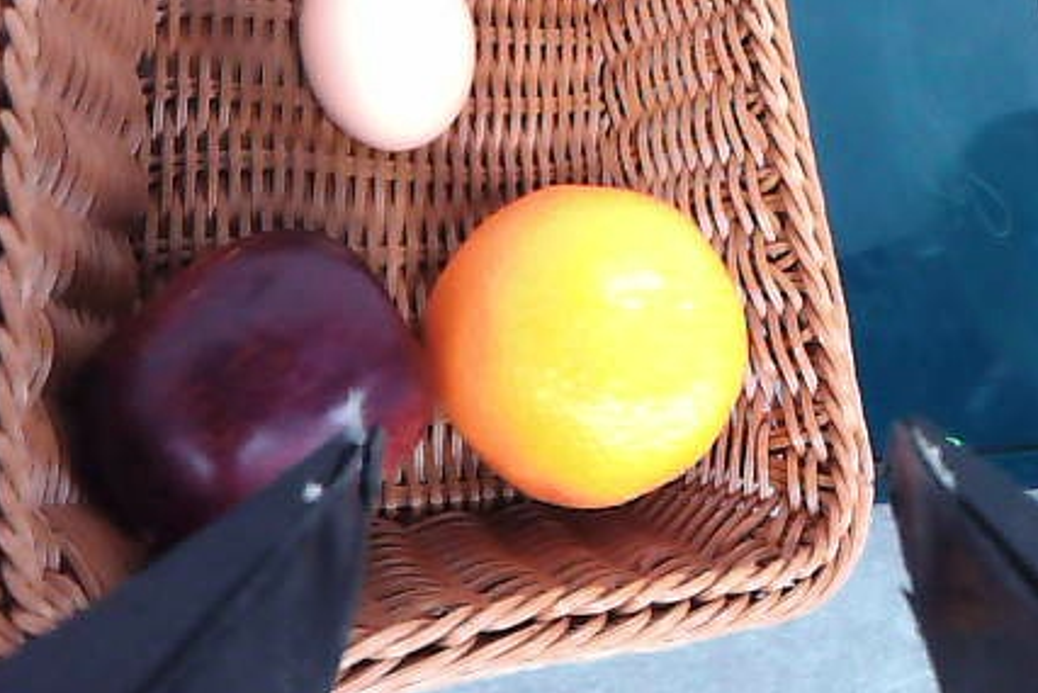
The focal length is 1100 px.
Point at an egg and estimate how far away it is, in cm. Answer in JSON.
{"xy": [385, 35], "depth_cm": 27.0}
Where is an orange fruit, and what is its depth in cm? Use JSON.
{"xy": [584, 314], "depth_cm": 24.4}
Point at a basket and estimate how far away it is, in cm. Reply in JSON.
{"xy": [142, 130], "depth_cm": 27.1}
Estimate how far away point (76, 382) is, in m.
0.221
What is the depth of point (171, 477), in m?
0.209
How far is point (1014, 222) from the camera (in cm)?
41.3
